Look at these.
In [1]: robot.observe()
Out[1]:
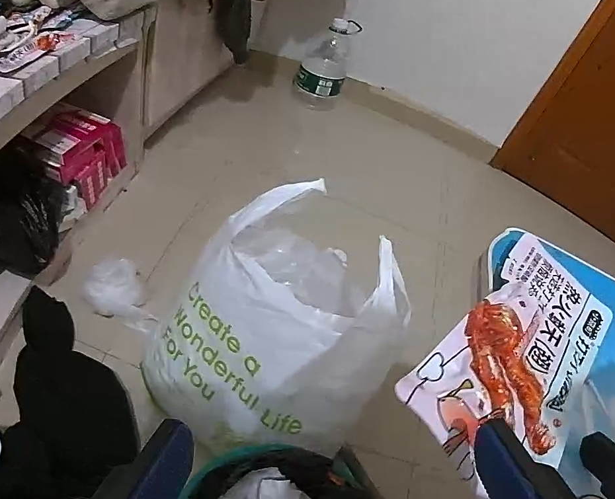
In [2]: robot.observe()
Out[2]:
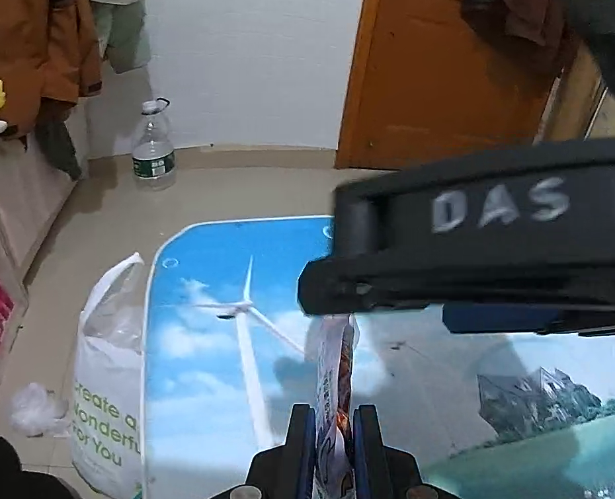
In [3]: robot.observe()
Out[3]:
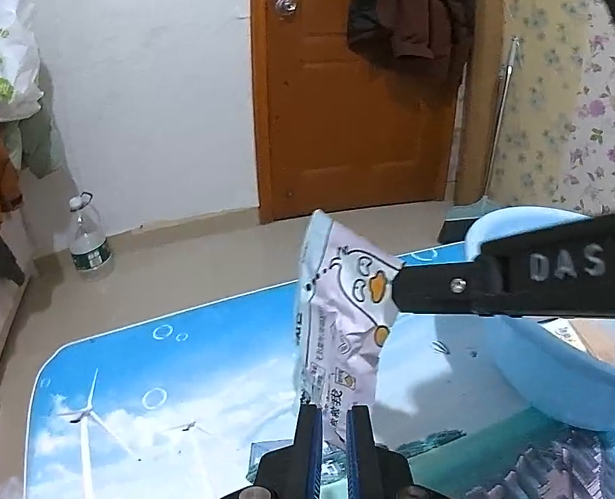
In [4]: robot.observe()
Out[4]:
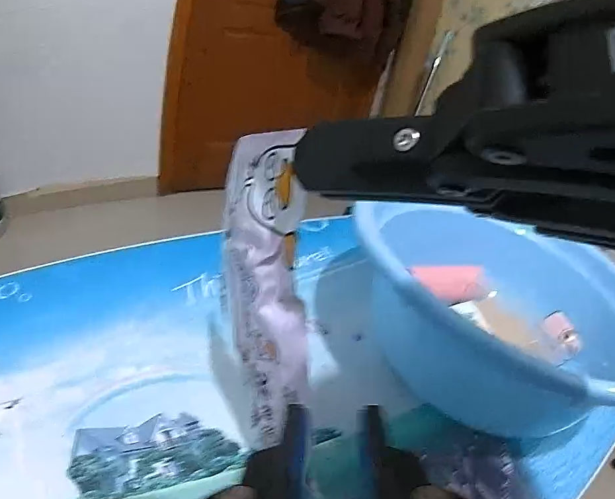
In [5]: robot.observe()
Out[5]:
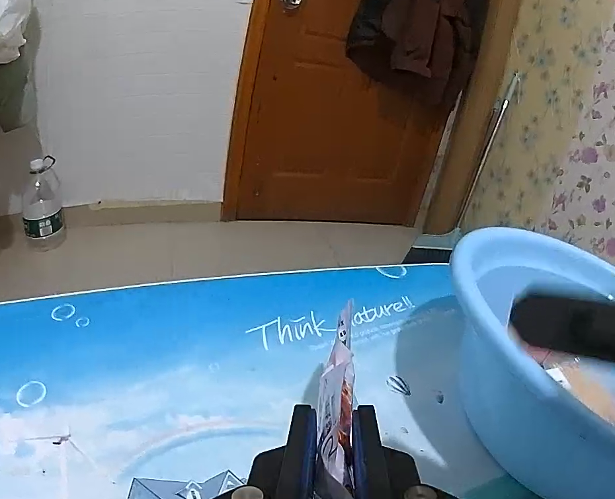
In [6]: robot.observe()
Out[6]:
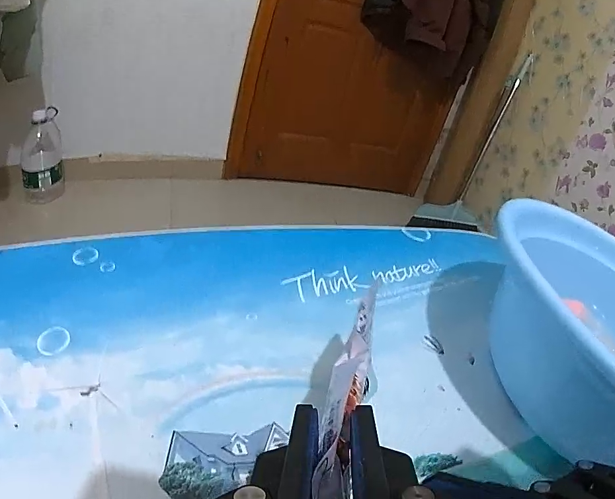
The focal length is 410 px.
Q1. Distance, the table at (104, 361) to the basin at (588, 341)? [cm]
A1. ~23.9 cm

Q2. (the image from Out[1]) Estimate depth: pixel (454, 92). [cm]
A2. Close to 131.5 cm.

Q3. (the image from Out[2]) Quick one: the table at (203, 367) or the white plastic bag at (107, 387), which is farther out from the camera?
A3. I'd go with the white plastic bag.

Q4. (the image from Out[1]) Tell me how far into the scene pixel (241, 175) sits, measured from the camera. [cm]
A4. About 102.8 cm.

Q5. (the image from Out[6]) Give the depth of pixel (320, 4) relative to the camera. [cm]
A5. Somewhere near 126.0 cm.

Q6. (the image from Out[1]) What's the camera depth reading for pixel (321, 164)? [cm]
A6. Approximately 114.7 cm.

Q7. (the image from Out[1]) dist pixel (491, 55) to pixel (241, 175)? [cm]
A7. Estimated: 93.1 cm.

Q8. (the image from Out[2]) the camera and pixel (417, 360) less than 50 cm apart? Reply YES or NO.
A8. YES

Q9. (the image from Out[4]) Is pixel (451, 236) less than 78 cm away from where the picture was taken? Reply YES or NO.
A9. YES

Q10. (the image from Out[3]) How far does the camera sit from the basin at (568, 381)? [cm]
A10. Looks like 20.3 cm.

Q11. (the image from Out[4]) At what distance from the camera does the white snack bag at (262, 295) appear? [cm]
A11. Approximately 13.1 cm.

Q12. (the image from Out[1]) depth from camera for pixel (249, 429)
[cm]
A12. The camera is 45.8 cm from pixel (249, 429).

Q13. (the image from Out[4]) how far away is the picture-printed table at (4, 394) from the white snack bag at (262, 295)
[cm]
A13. The distance is about 19.2 cm.

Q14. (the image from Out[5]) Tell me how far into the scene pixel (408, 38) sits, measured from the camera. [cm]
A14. 121.7 cm from the camera.

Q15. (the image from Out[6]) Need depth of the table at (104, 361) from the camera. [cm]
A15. The table at (104, 361) sits about 19.3 cm away.

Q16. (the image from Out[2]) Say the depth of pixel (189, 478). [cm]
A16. Depth: 15.2 cm.

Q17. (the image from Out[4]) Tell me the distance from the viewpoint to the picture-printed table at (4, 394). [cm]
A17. I'd say 18.6 cm.

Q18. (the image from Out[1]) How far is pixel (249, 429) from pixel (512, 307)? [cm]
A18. Close to 38.9 cm.

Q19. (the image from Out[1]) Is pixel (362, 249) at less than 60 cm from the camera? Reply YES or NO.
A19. NO

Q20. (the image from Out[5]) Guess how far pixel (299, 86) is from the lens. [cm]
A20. Around 142.7 cm.

